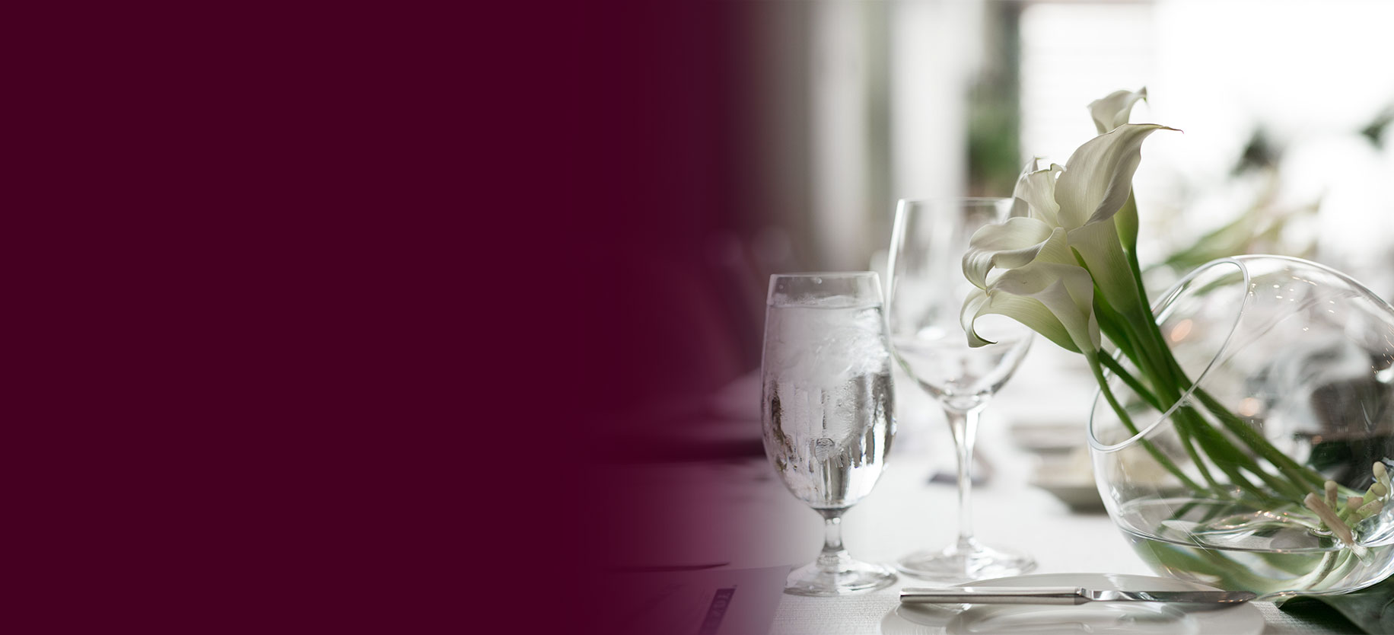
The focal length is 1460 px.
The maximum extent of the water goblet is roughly 16.9 centimetres.
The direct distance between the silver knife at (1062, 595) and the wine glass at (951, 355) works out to 20.8 centimetres.
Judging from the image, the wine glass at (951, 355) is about 22.7 centimetres long.
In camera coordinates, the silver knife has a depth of 69.0 centimetres.
